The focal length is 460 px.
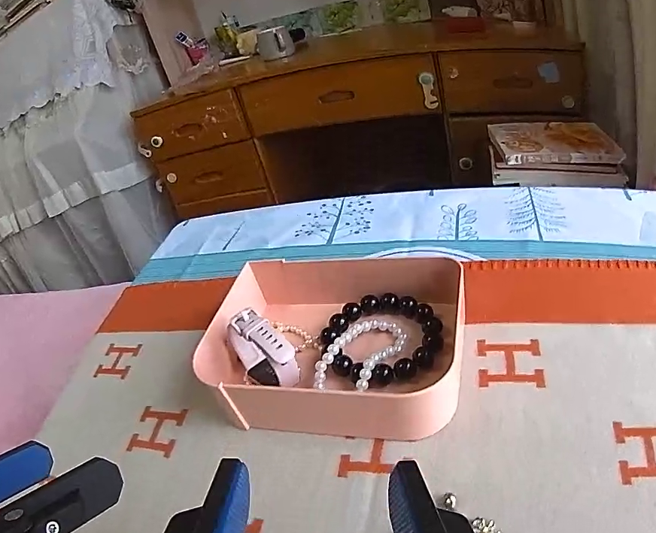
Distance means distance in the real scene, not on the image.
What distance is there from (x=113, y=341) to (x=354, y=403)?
0.972 feet

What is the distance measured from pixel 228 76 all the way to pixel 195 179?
0.33 metres

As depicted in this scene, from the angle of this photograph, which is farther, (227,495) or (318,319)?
(318,319)

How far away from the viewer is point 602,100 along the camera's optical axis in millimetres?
856

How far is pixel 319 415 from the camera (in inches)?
10.74

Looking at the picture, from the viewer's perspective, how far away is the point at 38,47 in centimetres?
120.8

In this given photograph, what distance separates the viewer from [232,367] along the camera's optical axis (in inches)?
13.55

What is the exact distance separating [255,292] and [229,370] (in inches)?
3.09

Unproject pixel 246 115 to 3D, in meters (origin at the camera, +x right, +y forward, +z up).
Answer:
(-0.208, 1.158, 0.404)

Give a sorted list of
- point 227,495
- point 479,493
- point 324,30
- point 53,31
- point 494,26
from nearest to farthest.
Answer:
point 227,495, point 479,493, point 494,26, point 53,31, point 324,30

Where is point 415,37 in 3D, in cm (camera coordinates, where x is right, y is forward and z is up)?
(22.3, 108.2, 60.7)

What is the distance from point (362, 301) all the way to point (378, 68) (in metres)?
0.82

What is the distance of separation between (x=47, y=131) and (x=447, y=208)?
131.5 centimetres

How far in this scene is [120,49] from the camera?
1.25 m

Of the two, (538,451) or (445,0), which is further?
(445,0)

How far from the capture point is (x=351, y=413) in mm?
262

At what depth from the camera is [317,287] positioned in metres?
0.38

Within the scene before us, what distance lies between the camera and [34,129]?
1247mm

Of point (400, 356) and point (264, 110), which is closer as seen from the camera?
point (400, 356)

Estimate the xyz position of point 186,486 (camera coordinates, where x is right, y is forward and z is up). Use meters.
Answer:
(-0.097, 0.276, -0.146)

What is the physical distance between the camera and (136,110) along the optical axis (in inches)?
47.28

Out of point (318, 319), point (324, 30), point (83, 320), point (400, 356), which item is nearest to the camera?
point (400, 356)

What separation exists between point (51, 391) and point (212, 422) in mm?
443
